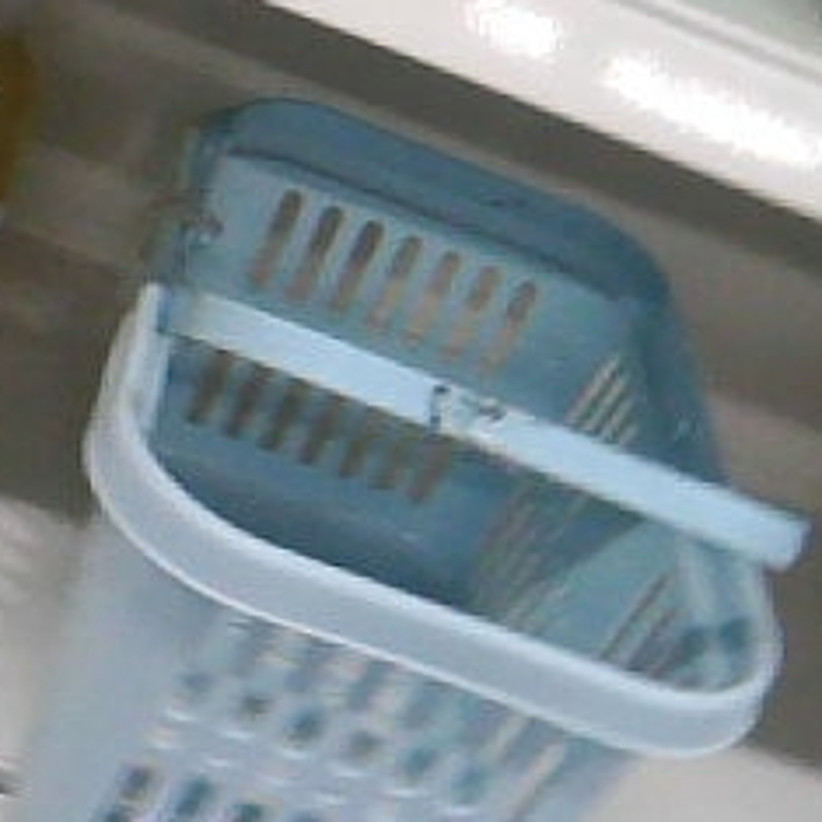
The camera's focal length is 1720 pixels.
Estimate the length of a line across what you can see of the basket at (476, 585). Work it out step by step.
Real span ≈ 19.1 cm
Edges: (89, 453), (768, 685)
Span in pixels = sqrt((768 - 89)^2 + (685 - 453)^2) = 718 px
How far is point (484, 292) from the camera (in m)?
0.678
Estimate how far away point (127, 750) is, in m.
0.478
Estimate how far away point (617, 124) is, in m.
0.415
